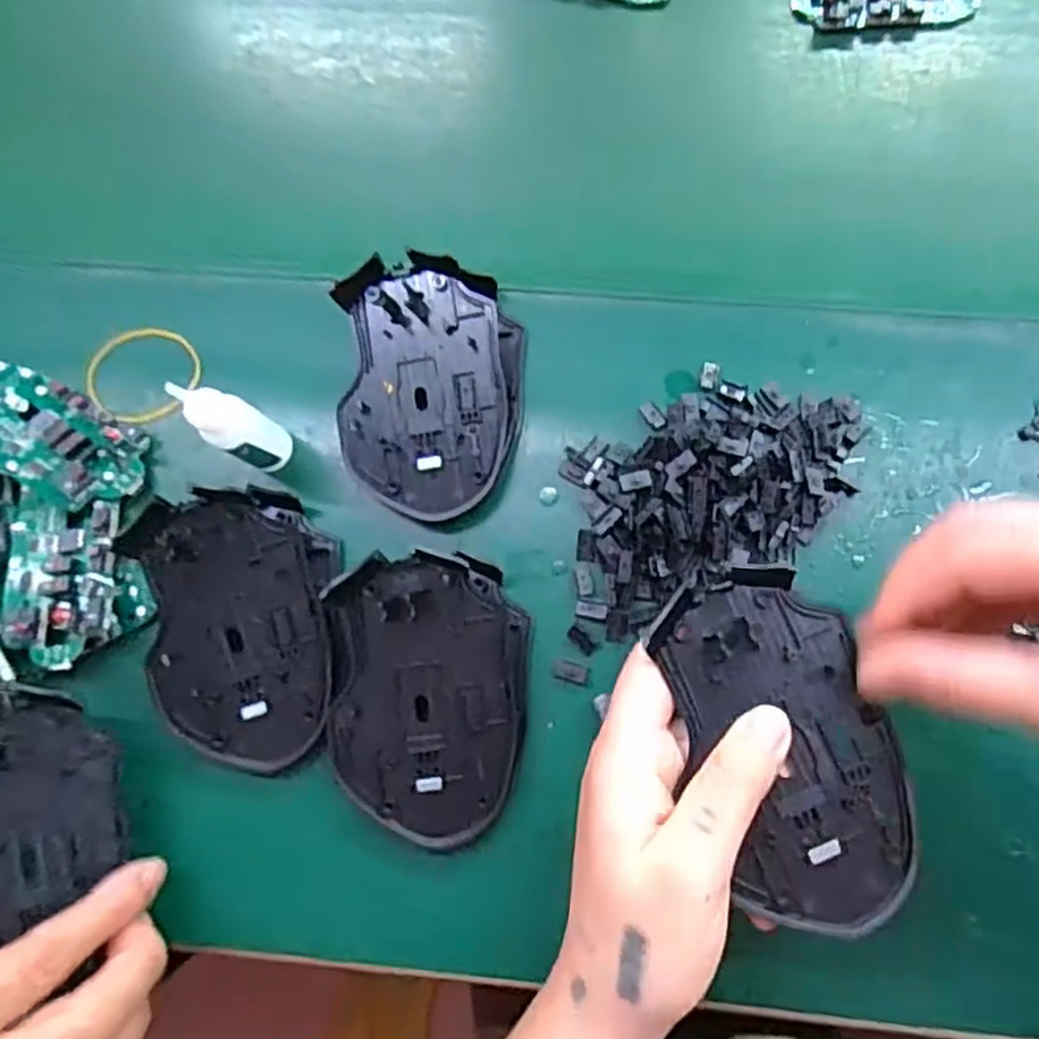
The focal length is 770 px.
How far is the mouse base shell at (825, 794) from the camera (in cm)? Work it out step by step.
Edges: (728, 569), (858, 936)
True size ≈ 13.0 cm
Size in pixels = √((858 − 728)² + (936 − 569)²) = 389 px
Distance = focal length × true size ÷ size in pixels = 770 × 13.0 ÷ 389 = 25.7 cm
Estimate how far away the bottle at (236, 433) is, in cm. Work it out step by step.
Edges: (163, 385), (291, 459)
True size ≈ 6.3 cm
Size in pixels = √((291 − 163)² + (459 − 385)²) = 148 px
Distance = focal length × true size ÷ size in pixels = 770 × 6.3 ÷ 148 = 32.8 cm
